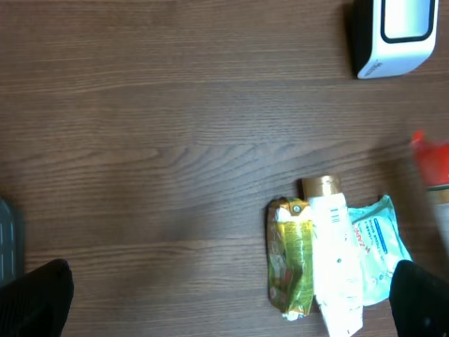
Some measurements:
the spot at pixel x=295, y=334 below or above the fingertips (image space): below
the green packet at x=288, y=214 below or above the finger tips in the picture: above
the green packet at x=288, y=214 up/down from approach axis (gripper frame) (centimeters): 13 down
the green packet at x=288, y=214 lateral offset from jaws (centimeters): 7 to the right
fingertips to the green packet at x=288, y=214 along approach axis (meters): 0.23
